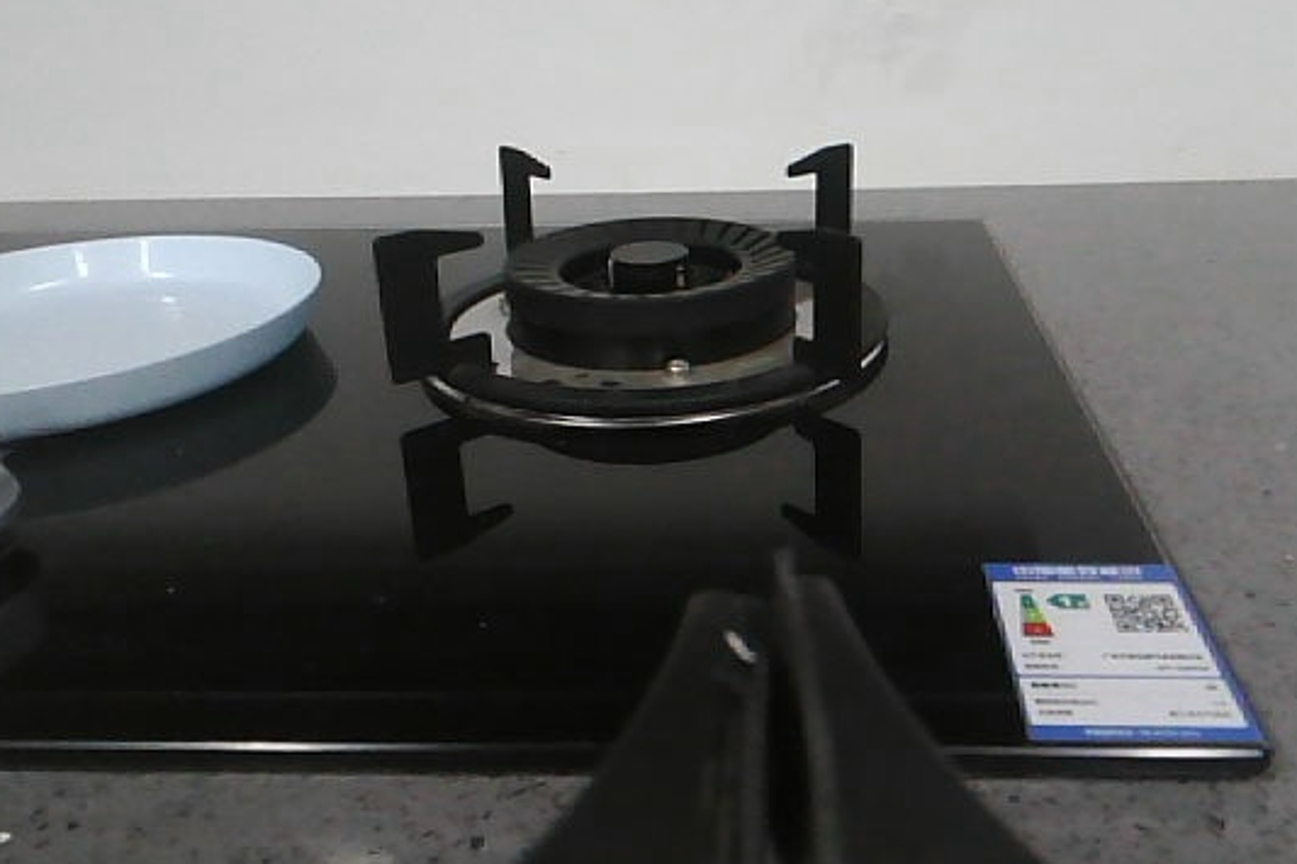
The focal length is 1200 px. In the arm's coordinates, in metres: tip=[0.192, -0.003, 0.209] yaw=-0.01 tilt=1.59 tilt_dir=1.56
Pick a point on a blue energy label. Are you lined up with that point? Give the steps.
Blue energy label: at (1120, 655)
Going straight down, the gripper lands: below the image
Offset right in the image ≈ 0.075 m
Offset up in the image ≈ 0.133 m
Image right, in the arm's axes = (cos(yaw), sin(yaw)) = (cos(-0.01), sin(-0.01)) = (1.000, -0.010)
Image up, in the arm's axes = (-sin(yaw), cos(yaw)) = (0.010, 1.000)
Move = offset right × image right + offset up × image up = 0.075 × (1.000, -0.010) + 0.133 × (0.010, 1.000) = (0.076, 0.132) m
Goal = tip + move = (0.192, -0.003) + (0.076, 0.132) = (0.268, 0.129) m
Distance to move = √(0.076² + 0.132²) = 0.152 m
Lined up (within 0.02 m)? 0.152 ≥ 0.02, so no
